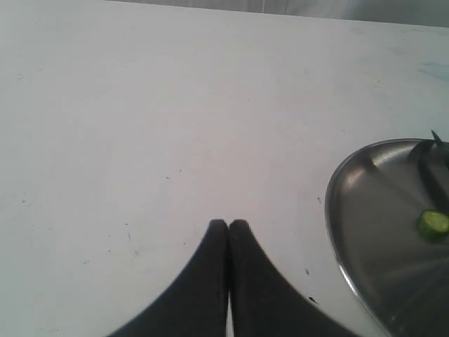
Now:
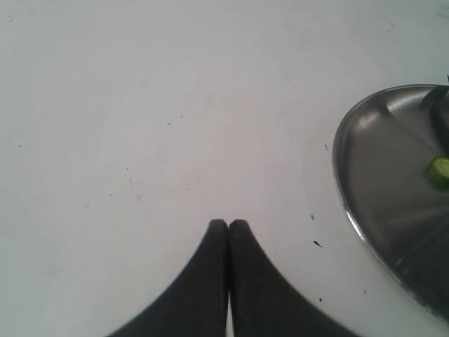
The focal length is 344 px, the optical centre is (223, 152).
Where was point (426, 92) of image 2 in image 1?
[412, 146]
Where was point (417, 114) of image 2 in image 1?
[405, 168]
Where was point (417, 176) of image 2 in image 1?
[407, 229]
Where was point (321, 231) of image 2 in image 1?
[316, 286]
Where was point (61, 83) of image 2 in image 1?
[66, 140]
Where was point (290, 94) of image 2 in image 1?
[283, 148]
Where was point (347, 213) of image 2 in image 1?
[340, 266]
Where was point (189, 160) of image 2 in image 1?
[187, 214]
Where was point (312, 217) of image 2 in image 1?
[307, 272]
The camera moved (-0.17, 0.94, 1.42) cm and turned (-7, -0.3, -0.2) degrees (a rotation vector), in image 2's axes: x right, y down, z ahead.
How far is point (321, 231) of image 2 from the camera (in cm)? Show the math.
Same point in image 1: (316, 286)
Lens distortion: small
Corrected for the turn = (316, 286) rotated by (7, 0.3, 0.2) degrees = (314, 240)
Shift in y = 240 - 231 = 9 px, too small to triangulate
Depth by eye ≈ 24.4 cm
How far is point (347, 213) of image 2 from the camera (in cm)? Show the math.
Same point in image 1: (340, 266)
Lens distortion: small
Corrected for the turn = (340, 266) rotated by (7, 0.3, 0.2) degrees = (338, 222)
Shift in x = 338 - 347 = -9 px, too small to triangulate
Depth by eye ≈ 25.4 cm
